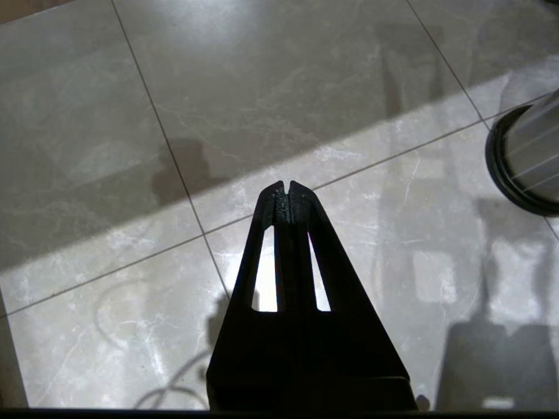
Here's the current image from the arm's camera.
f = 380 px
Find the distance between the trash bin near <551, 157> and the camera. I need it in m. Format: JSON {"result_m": 0.662}
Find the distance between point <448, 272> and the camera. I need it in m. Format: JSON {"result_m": 0.707}
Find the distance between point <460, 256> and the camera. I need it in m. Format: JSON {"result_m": 0.717}
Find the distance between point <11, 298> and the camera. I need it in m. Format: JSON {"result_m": 0.634}
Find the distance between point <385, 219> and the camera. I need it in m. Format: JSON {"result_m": 0.727}
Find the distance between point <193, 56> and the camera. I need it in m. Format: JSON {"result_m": 0.798}
